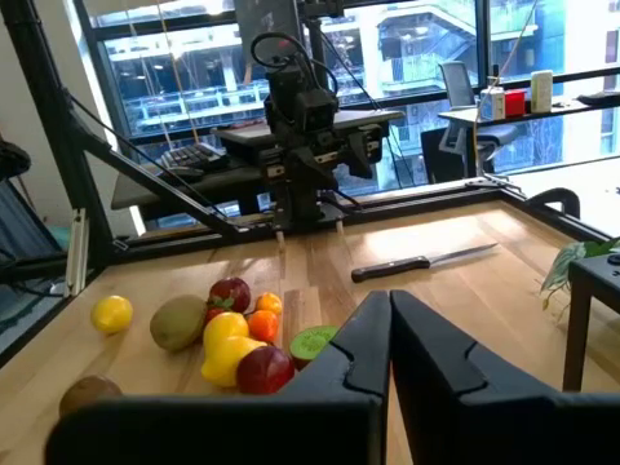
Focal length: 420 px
[request] Tell which is farther away: the spot at (247, 220) or the spot at (399, 140).
[reply] The spot at (399, 140).
[request] The spot at (268, 222) and the spot at (543, 52): which is further from the camera?
[reply] The spot at (543, 52).
[request] please estimate depth for the spot at (461, 29)
Measure in cm. A rough figure will do.
[reply] Approximately 346 centimeters.
[request] What distance separates the spot at (592, 27) from the camera in cm? A rough figure will do.
[reply] Approximately 335 centimeters.
[request] Camera-to-spot at (172, 113) range in cm? A rough figure will do.
[reply] Approximately 365 centimeters.
[request] Could you work out the distance between the spot at (247, 220) and the spot at (172, 113) in cm? A rough figure will do.
[reply] Approximately 312 centimeters.
